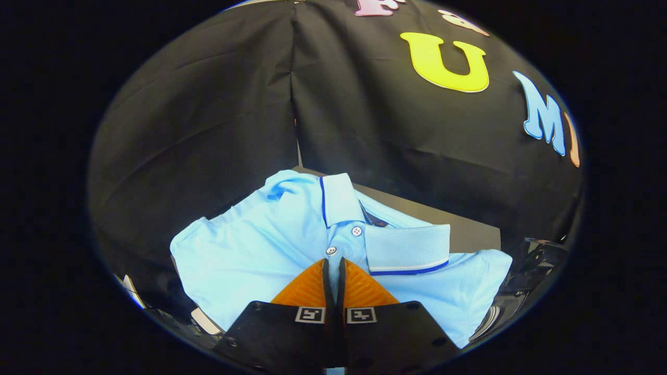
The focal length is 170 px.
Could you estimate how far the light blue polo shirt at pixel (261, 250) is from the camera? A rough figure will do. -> around 6 in
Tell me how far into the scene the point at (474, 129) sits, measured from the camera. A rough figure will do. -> around 15 in
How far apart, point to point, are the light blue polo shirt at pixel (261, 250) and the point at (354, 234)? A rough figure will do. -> around 4 in
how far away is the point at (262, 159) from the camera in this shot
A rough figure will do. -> around 26 in
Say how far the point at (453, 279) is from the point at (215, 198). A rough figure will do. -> around 30 in
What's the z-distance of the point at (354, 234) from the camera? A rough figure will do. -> around 7 in
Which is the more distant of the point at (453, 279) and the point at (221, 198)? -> the point at (221, 198)
